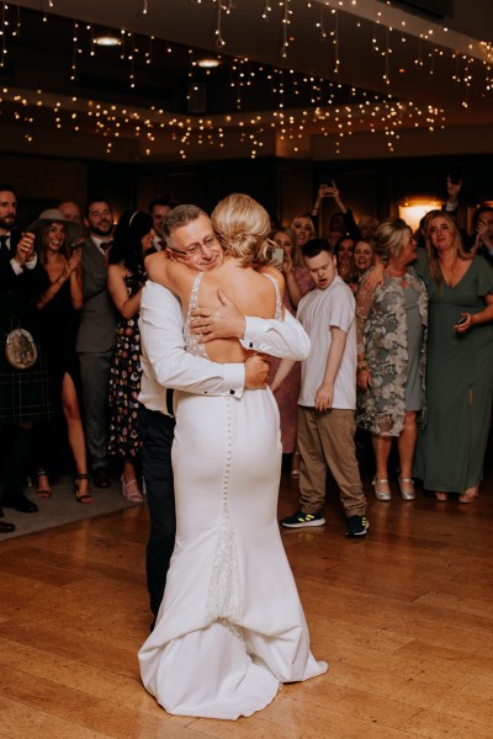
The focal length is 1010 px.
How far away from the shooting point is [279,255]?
186 inches

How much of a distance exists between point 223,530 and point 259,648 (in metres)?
0.40

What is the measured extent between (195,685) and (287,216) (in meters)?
8.97

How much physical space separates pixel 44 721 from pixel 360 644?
1.11 metres

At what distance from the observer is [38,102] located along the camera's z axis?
9297 millimetres

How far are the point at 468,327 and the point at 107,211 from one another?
7.11ft

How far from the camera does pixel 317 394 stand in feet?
15.7

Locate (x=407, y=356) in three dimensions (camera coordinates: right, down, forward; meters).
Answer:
(0.87, -0.07, 5.48)

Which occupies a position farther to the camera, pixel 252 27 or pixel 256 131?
pixel 256 131

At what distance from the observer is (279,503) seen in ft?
17.7

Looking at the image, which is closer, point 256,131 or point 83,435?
point 83,435

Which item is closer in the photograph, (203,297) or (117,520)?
(203,297)

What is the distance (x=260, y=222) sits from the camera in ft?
9.66

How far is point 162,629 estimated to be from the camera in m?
2.93

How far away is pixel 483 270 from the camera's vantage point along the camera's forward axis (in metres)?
5.52

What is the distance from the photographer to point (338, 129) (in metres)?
10.9

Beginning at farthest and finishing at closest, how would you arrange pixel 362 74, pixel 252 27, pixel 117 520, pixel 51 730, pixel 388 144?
pixel 388 144
pixel 362 74
pixel 252 27
pixel 117 520
pixel 51 730

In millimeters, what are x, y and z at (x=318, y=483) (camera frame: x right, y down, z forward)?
(354, 560, 4980)

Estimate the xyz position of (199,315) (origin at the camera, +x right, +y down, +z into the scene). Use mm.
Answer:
(-136, -154, 2912)

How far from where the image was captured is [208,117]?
10.8m

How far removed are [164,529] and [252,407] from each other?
24.2 inches

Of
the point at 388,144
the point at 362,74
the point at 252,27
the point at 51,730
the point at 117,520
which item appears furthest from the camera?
the point at 388,144

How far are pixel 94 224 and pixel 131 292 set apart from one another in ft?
2.18
